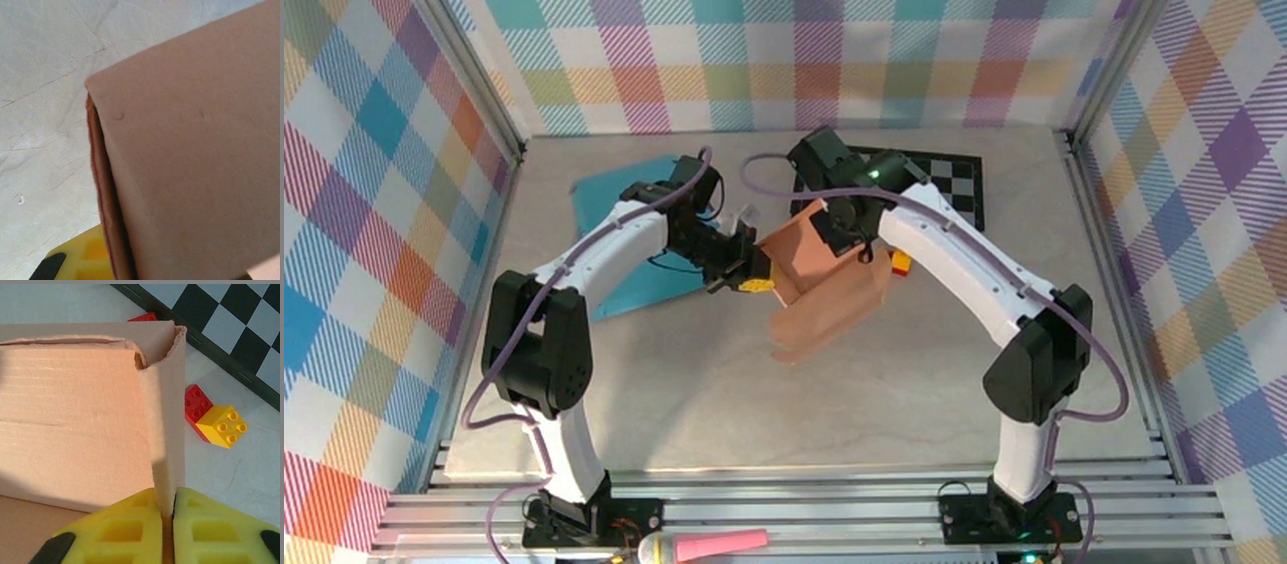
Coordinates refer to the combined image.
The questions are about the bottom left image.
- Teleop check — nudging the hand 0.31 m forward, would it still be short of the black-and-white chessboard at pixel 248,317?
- No.
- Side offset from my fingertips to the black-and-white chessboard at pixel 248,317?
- 93 mm right.
